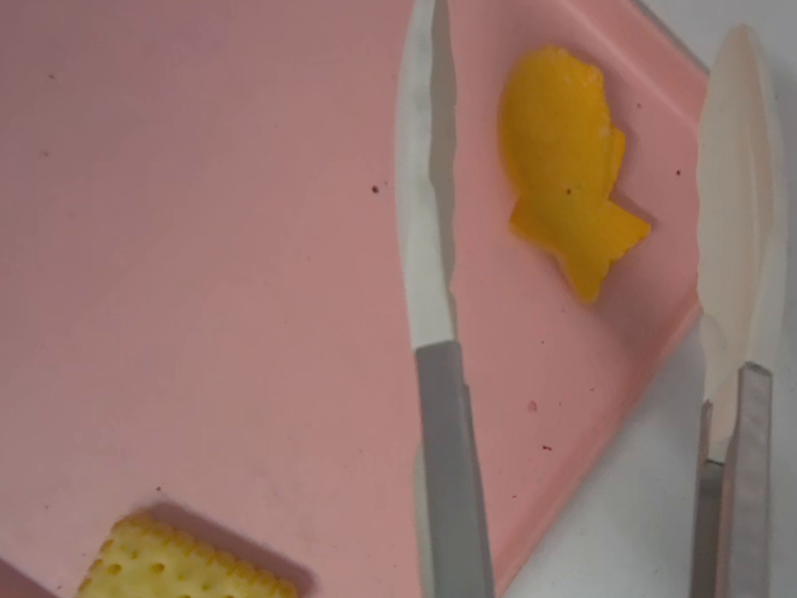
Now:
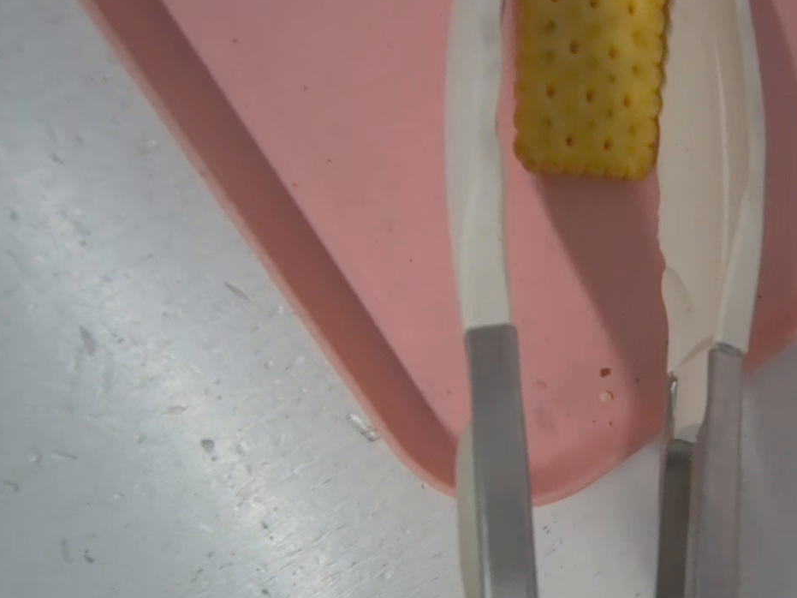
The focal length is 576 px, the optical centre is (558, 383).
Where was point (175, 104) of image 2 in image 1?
out of view
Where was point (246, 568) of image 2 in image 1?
out of view
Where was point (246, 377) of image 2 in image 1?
out of view
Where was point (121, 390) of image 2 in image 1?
out of view
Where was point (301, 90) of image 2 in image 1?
[44, 507]
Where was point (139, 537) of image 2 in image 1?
out of view
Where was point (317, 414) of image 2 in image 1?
out of view
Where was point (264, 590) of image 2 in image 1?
out of view
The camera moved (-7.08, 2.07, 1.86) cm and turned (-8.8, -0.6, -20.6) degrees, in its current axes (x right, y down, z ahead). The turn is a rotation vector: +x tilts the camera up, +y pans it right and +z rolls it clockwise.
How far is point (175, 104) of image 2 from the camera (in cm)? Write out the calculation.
Same point in image 1: out of view, so can't triangulate
Depth by eye ≈ 12.4 cm
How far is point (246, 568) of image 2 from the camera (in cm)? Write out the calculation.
Same point in image 1: out of view, so can't triangulate
Depth by eye ≈ 14.6 cm
